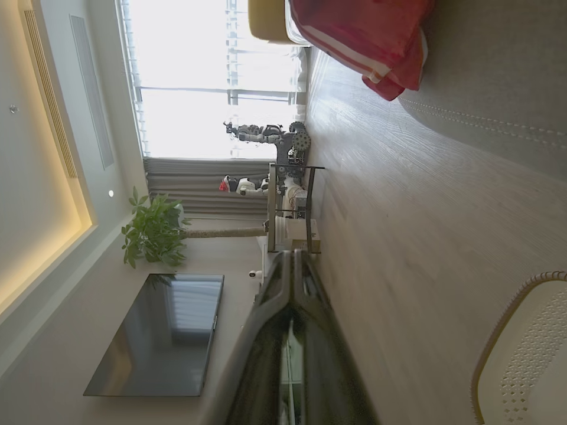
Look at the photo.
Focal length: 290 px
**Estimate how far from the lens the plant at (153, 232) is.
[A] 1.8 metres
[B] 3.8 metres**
B

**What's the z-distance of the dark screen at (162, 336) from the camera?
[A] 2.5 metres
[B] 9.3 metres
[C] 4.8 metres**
A

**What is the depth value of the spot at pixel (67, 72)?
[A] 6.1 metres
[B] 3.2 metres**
B

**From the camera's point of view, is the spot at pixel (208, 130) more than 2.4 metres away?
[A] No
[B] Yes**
B

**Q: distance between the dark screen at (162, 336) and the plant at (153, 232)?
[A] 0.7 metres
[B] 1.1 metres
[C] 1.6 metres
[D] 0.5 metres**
C

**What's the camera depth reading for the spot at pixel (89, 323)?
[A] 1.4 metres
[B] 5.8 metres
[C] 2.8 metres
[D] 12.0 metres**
C

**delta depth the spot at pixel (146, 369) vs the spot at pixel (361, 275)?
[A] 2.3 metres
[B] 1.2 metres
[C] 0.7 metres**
C

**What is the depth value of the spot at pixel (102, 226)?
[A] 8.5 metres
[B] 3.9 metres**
B

